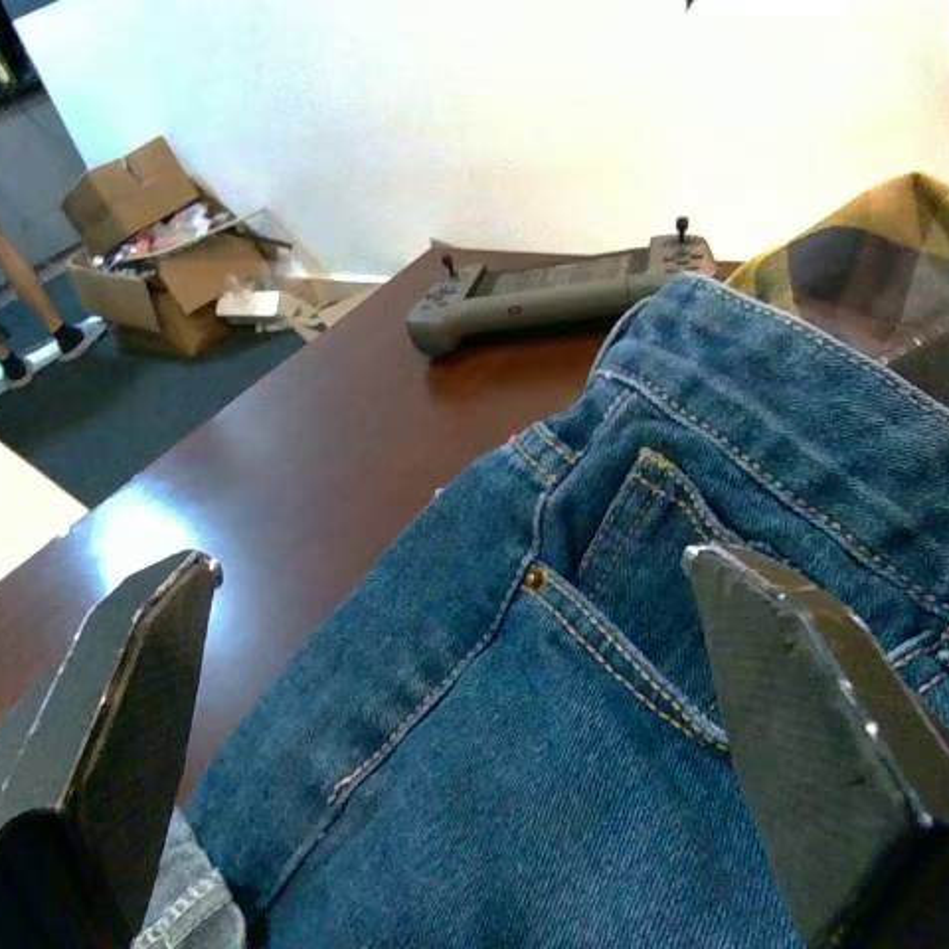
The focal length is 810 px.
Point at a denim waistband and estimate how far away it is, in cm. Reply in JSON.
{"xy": [843, 439], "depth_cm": 20.8}
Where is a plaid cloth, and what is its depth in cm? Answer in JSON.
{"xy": [904, 258], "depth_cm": 36.7}
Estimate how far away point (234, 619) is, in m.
0.43
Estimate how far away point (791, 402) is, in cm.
21.8
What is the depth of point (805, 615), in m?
0.09
